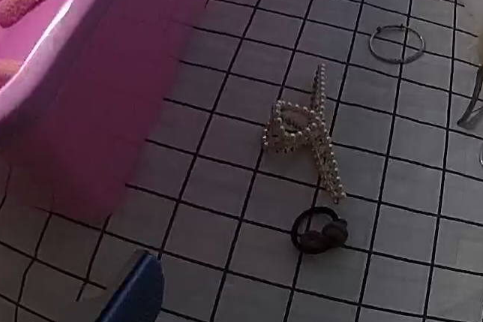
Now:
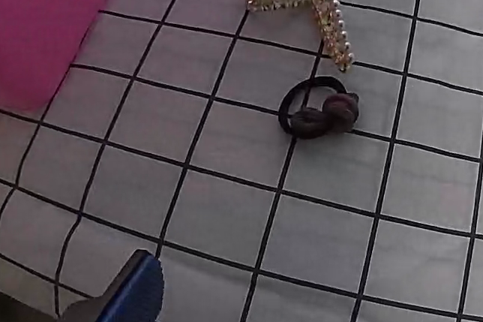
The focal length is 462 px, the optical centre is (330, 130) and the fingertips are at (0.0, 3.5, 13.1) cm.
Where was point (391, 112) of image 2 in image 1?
[369, 231]
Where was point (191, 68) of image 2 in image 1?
[223, 195]
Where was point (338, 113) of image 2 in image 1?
[333, 236]
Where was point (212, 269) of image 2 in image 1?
out of view
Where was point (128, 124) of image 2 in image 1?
[178, 238]
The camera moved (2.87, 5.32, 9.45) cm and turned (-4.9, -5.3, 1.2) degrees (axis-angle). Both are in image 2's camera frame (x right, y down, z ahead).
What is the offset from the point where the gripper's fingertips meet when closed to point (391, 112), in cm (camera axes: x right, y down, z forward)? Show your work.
Match in image 1: (369, 231)
Lens distortion: small
Without the rotation = (369, 231) rotated by (4.9, 5.3, -1.2) degrees = (413, 190)
Disparity in y = 190 - 112 = 78 px
Pixels from centre = 190 - 130 = 60 px
Depth = (focal length * move down - pixels from centre * move ahead) / disparity = (462 * 5.32 - 60 * 9.45) / 78 = (2457.84 - 567) / 78 = 1890.84 / 78 = 24.2 cm
Right of the camera = (x - centre x) * depth / focal length = (391 - 330) * 24.2 / 462 = 3.2 cm
Down from the camera = (y - centre y) * depth / focal length = (112 - 130) * 24.2 / 462 = -0.9 cm
Offset = (right, down, depth) - fingertips = (3.2, -0.9, 24.2) - (0.0, 3.5, 13.1) = (3.2, -4.4, 11.1) cm
Would the fingertips close on that exact spot? no
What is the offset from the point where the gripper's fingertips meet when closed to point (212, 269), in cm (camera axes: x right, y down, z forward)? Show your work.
Match in image 1: out of view, so can't triangulate
Depth ≈ 19.6 cm
Right of the camera ≈ -5.3 cm
Down from the camera ≈ 6.2 cm
Offset = (right, down, depth) - fingertips = (-5.3, 6.2, 19.6) - (0.0, 3.5, 13.1) = (-5.3, 2.7, 6.5) cm
Would the fingertips close on that exact spot? no
